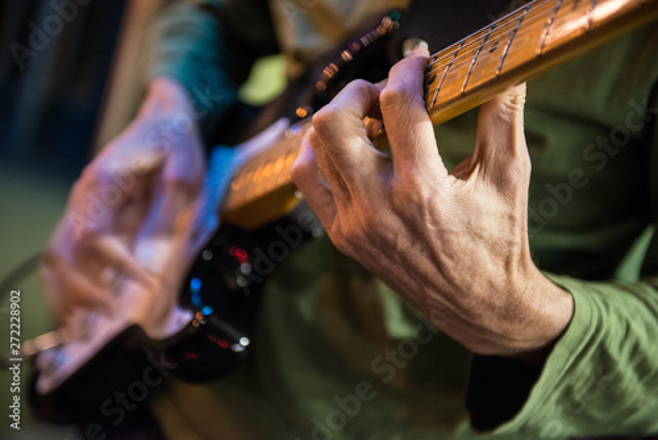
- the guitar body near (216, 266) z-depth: 19 in
